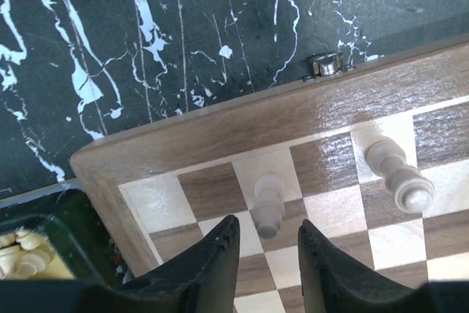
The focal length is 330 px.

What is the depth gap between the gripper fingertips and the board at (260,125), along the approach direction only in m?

0.042 m

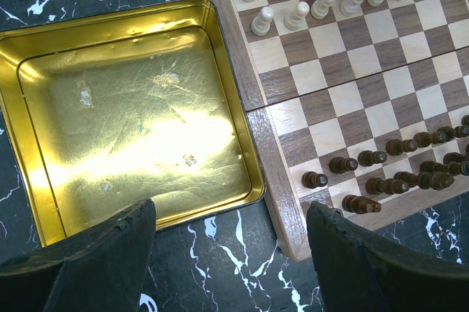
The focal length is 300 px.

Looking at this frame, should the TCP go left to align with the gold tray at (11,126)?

yes

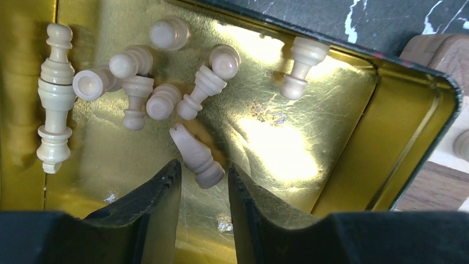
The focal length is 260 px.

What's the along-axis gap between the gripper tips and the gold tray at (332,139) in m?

0.011 m

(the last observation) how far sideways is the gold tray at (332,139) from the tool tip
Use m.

right by 0.073 m

